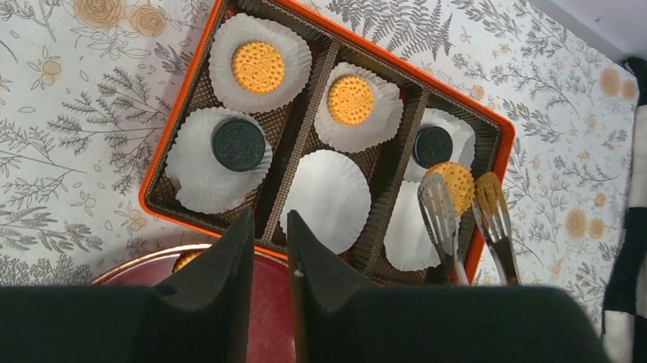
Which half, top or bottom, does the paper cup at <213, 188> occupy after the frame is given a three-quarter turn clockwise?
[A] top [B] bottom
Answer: [B]
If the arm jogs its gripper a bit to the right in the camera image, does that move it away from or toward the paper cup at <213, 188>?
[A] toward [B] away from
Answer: [B]
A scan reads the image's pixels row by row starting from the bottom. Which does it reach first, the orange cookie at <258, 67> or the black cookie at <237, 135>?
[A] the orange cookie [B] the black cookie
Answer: [B]
